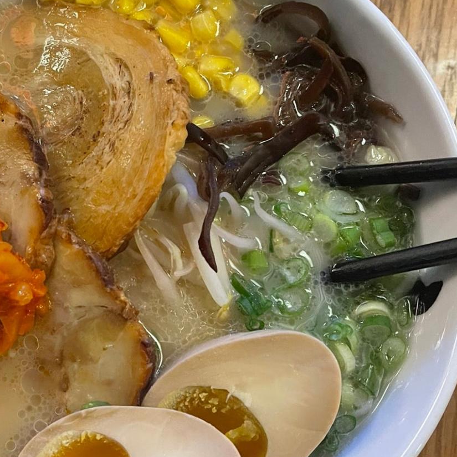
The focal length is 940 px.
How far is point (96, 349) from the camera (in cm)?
23.6
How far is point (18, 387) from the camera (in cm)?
23.9
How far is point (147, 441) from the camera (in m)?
0.222
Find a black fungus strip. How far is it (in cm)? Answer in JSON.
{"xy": [210, 214], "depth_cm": 24.2}
